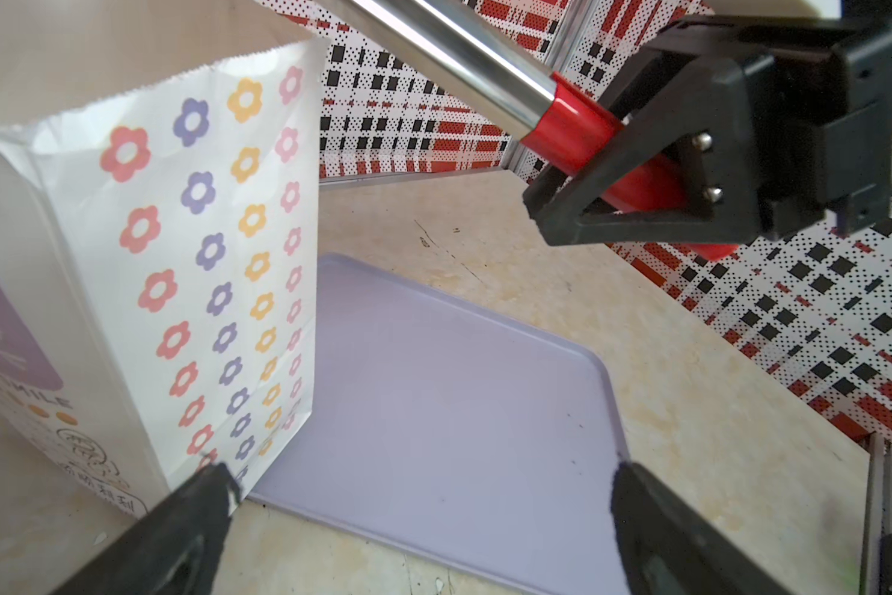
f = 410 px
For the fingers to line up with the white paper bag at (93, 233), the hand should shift 83 millimeters to the left.
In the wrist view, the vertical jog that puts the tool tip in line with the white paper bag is 46 millimeters up.
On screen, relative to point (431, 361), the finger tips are lower.
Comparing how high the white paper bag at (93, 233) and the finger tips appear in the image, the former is higher.
